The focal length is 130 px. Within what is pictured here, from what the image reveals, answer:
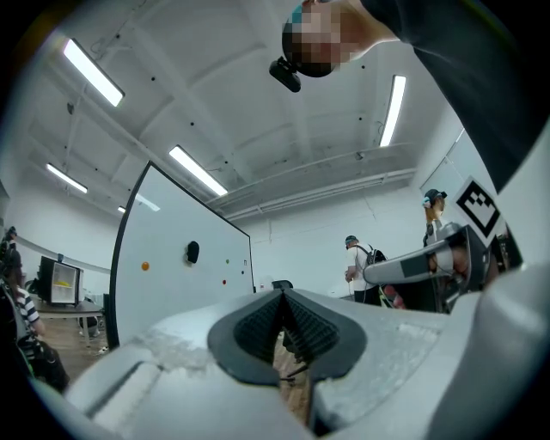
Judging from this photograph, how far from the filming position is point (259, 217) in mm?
3582

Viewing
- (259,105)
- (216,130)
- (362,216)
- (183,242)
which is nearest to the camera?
(183,242)

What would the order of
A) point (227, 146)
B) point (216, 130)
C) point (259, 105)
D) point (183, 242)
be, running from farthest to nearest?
point (227, 146) → point (216, 130) → point (259, 105) → point (183, 242)

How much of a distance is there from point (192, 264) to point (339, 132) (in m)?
3.02

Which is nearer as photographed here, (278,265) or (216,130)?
(216,130)

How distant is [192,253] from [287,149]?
99.45 inches

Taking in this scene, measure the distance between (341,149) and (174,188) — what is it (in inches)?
119.98

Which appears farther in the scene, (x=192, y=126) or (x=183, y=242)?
(x=192, y=126)

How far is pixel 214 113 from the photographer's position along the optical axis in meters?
1.66

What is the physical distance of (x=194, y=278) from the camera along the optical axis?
63.2cm

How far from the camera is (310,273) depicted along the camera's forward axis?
266.7 centimetres

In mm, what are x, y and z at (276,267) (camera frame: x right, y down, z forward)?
(-37, 1076, 2937)

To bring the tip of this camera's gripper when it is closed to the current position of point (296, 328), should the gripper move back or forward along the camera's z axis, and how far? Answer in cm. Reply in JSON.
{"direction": "back", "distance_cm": 3.0}

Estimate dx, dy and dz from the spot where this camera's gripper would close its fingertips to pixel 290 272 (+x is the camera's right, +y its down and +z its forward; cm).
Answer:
(26.7, 109.9, 269.2)

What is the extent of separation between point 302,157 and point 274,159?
1.962 ft

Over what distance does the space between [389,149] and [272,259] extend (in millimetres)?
3820

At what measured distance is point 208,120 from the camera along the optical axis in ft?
5.76

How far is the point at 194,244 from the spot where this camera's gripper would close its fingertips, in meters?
0.77

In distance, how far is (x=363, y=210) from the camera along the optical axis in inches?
107.80

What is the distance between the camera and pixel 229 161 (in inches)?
101.13

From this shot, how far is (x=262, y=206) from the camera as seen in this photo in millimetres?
3237

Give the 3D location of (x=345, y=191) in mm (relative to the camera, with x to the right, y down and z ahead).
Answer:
(1617, -733, 2829)

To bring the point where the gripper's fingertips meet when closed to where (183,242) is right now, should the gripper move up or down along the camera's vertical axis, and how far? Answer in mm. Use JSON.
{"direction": "down", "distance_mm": 65}

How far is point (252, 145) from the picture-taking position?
2298 mm

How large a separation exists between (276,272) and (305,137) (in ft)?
9.73

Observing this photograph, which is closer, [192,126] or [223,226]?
[223,226]

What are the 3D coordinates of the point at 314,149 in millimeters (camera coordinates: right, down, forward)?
(757, -1526, 2444)
